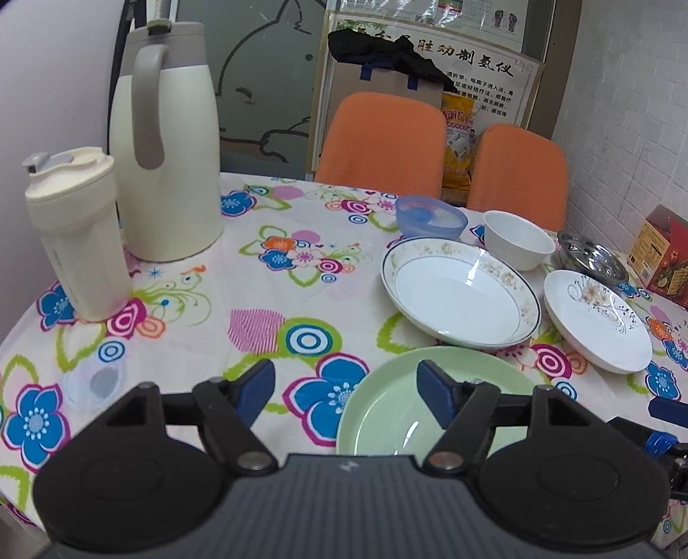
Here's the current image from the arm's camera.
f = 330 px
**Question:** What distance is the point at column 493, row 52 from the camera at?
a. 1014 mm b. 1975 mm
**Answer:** a

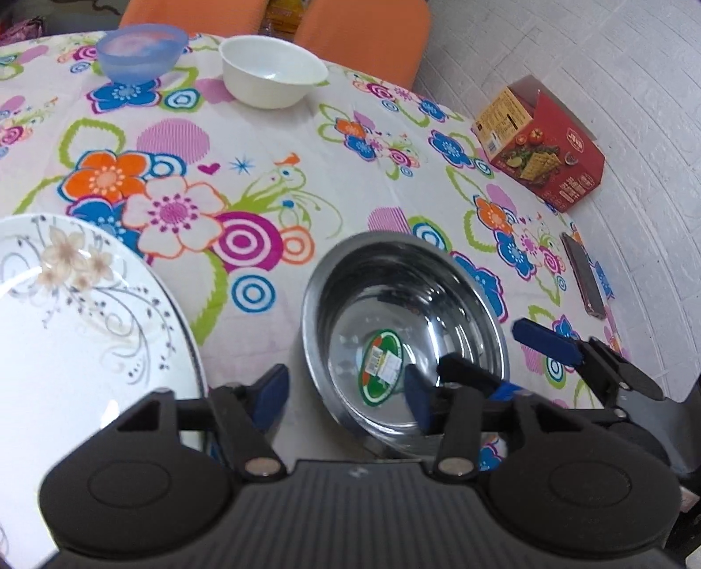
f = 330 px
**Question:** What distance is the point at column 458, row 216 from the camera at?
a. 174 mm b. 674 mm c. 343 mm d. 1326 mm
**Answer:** c

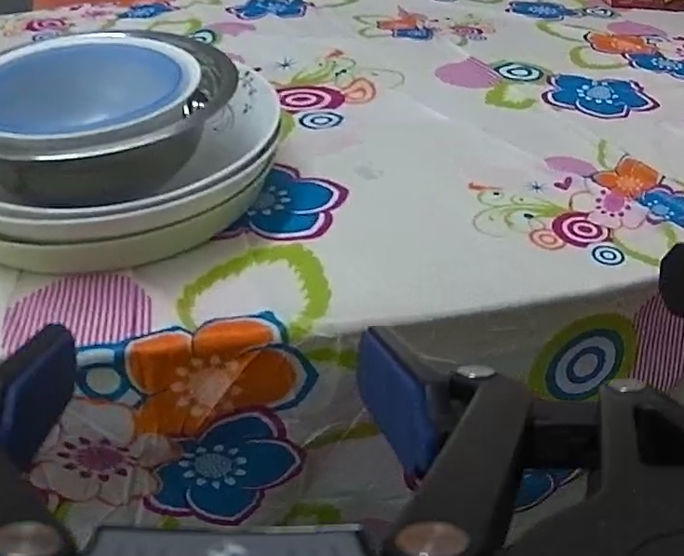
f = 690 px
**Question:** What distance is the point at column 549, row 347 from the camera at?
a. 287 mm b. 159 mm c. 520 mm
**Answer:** a

